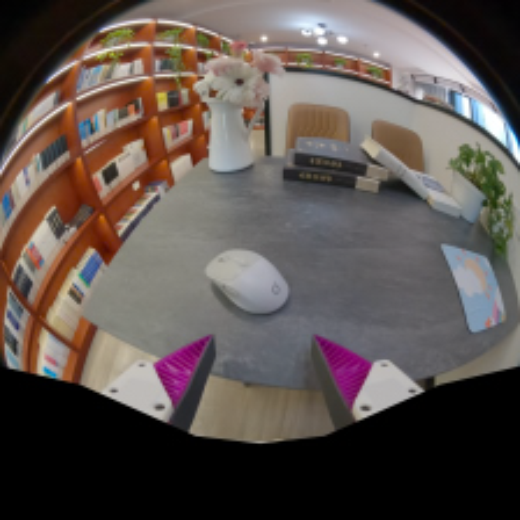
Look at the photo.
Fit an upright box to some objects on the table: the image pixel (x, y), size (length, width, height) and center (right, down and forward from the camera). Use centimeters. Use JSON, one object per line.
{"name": "white computer mouse", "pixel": [249, 279], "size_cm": [9.7, 5.8, 4.0], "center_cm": [-1.7, 2.5, 23.6]}

